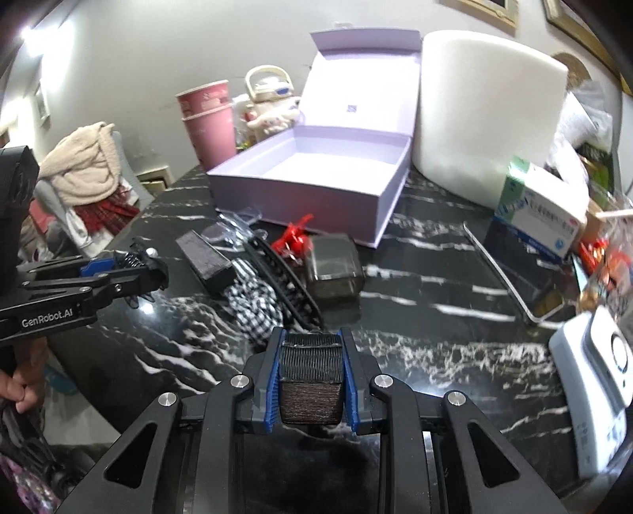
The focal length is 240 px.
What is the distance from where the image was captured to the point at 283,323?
164mm

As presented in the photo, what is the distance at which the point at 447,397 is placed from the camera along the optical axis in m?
0.061

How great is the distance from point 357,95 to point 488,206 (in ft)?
0.952

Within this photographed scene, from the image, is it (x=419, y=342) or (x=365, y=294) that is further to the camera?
(x=365, y=294)

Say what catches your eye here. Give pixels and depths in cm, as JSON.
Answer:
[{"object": "dark brown rolled strap", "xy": [311, 375], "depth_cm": 8.6}, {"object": "smoky square case", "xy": [332, 269], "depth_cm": 17.4}, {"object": "checked scrunchie", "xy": [255, 300], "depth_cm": 16.5}, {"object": "black toothed headband", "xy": [285, 276], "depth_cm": 17.5}]

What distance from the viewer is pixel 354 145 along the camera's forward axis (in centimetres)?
37.9

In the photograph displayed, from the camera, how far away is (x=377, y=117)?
341mm

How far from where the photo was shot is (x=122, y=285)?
0.395ft

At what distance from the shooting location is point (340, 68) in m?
0.359

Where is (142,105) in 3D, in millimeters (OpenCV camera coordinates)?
(-702, -681, 651)

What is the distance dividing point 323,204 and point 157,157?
3.341ft

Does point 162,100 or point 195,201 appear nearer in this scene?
point 195,201

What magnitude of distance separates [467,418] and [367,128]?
0.413 meters

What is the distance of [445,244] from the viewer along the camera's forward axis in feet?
0.758

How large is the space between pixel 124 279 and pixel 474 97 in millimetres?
406

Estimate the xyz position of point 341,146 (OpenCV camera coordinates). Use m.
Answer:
(0.052, -0.220, 0.391)

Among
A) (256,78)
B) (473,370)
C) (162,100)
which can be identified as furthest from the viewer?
(162,100)

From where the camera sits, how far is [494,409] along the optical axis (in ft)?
0.368
